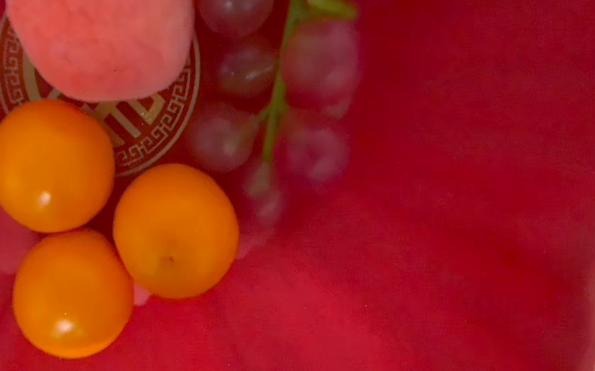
(1) Range to the fruit bowl at <490, 169>? Answer in mm. Reply in plain English.
Solution: Its depth is about 112 millimeters.
(2) Range to the point at <547, 260>? Answer in mm. Reply in plain English.
Solution: Its depth is about 105 millimeters.
(3) Range to the point at <373, 243>? Answer in mm. Reply in plain English.
Solution: Its depth is about 122 millimeters.
(4) Range to the point at <566, 265>? Answer in mm. Reply in plain English.
Solution: Its depth is about 103 millimeters.
(5) Range to the point at <272, 273>? Answer in mm. Reply in plain English.
Solution: Its depth is about 128 millimeters.
(6) Range to the point at <18, 294>? Answer in mm. Reply in plain English.
Solution: Its depth is about 99 millimeters.
(7) I'm wondering how far the point at <265, 178> is from the point at <523, 240>. Answer in mm. Reply in plain English.
Solution: About 56 millimeters apart.
